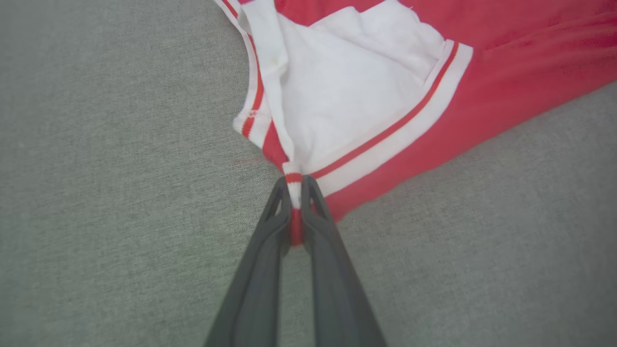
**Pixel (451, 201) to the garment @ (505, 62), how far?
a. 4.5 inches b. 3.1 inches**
a.

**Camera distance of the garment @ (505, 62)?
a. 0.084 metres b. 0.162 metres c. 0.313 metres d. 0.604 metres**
b.

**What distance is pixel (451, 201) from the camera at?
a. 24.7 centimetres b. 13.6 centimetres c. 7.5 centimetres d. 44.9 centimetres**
b.

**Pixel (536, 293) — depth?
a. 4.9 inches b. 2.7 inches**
a.

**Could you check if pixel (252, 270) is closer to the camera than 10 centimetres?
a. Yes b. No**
a.

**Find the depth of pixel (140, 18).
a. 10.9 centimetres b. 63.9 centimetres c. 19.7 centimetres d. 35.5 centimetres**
c.

